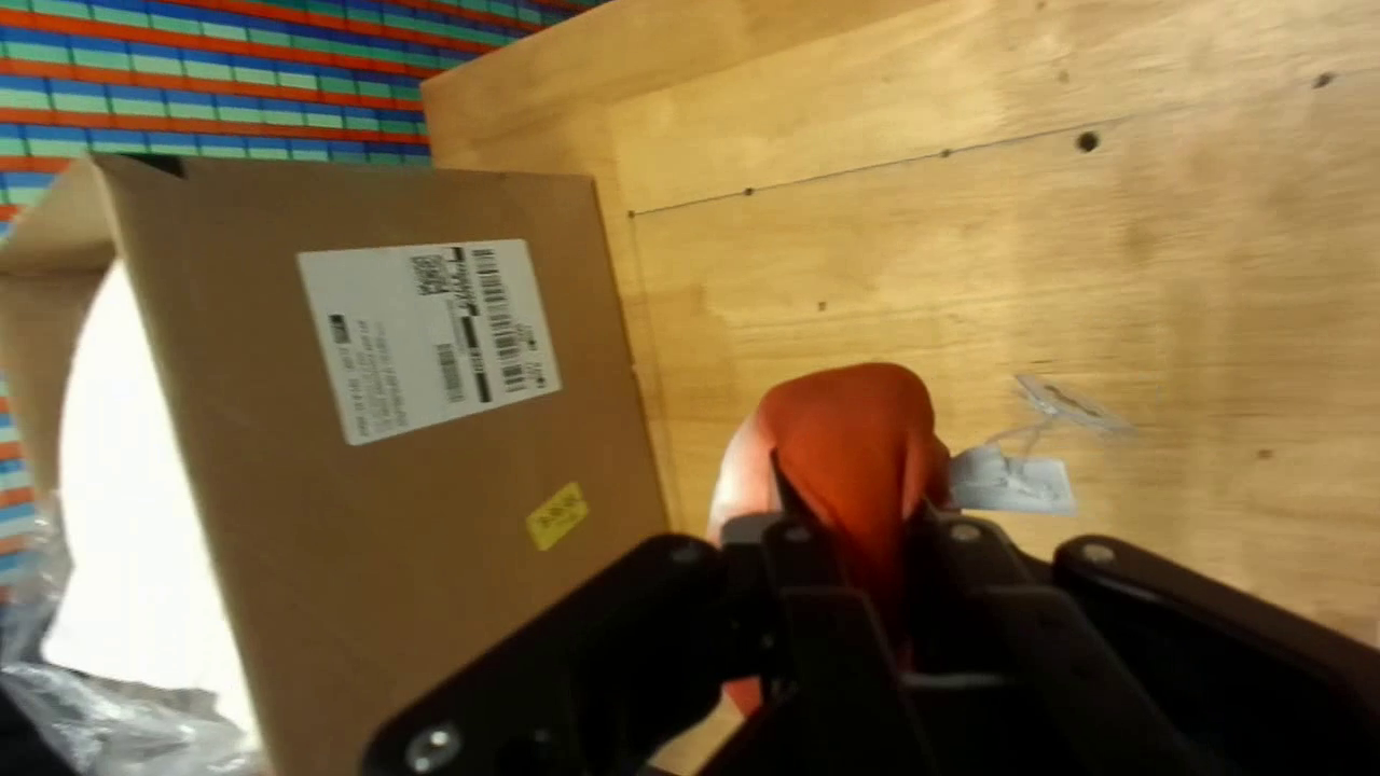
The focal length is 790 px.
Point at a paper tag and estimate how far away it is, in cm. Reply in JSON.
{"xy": [428, 319], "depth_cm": 46.5}
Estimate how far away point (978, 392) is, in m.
0.45
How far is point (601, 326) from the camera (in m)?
0.58
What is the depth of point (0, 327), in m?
0.50
